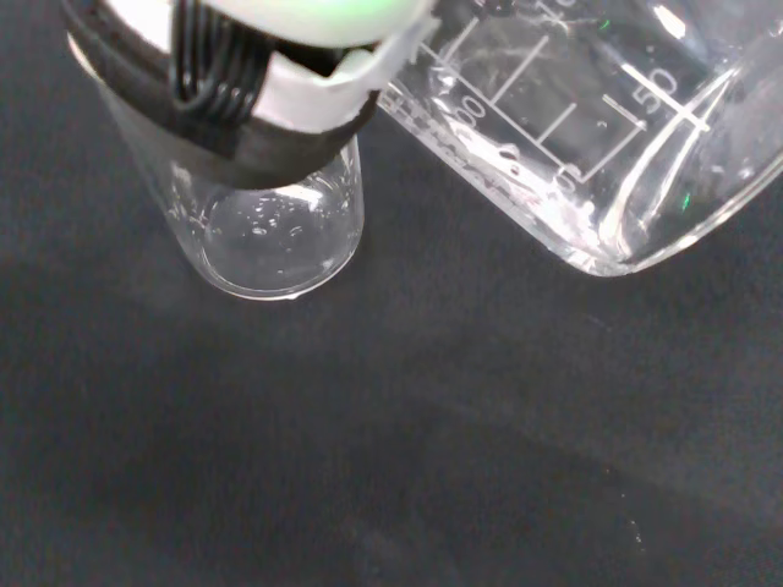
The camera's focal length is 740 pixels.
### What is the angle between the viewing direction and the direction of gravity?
~29 deg

